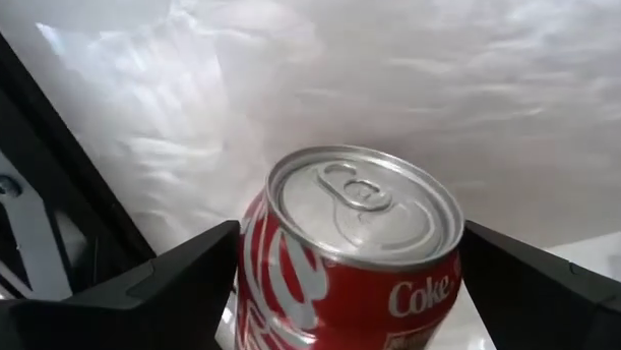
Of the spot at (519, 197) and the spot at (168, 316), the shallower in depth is the spot at (168, 316).
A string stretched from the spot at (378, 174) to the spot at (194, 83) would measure 7.1 cm.
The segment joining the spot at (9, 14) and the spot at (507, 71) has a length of 16.4 cm.
